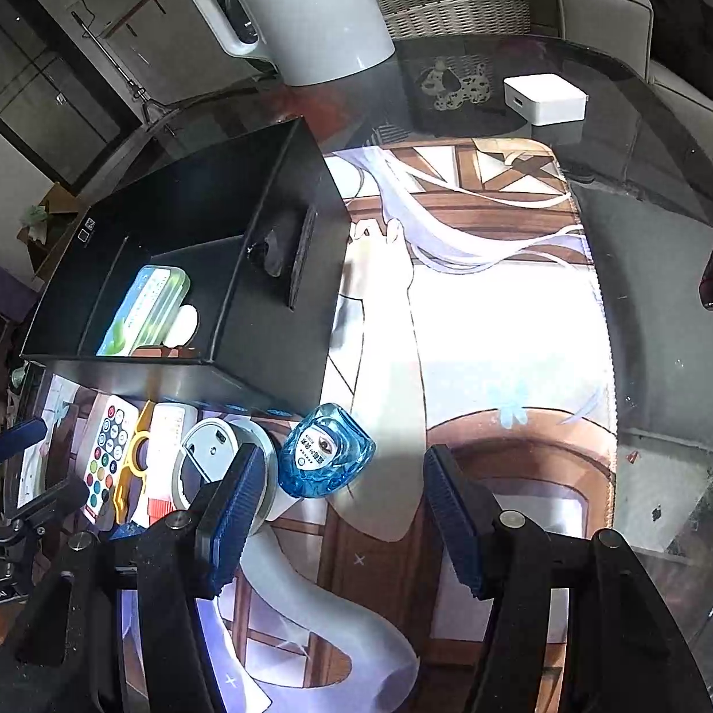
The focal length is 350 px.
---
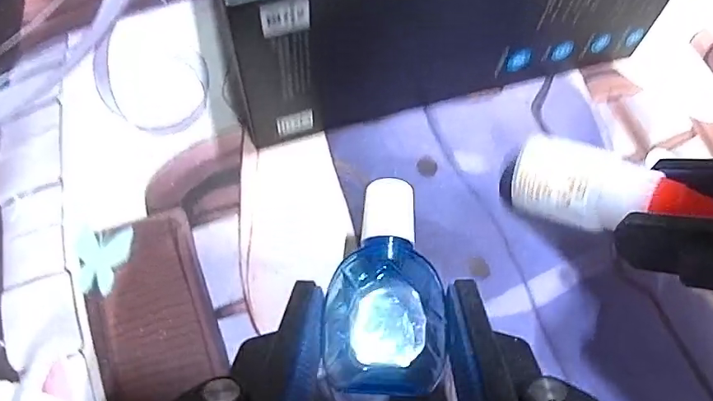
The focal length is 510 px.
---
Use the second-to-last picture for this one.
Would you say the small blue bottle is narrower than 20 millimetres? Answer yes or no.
No
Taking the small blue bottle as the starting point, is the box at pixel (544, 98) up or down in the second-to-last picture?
Up
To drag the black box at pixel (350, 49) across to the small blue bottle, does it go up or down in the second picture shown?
Down
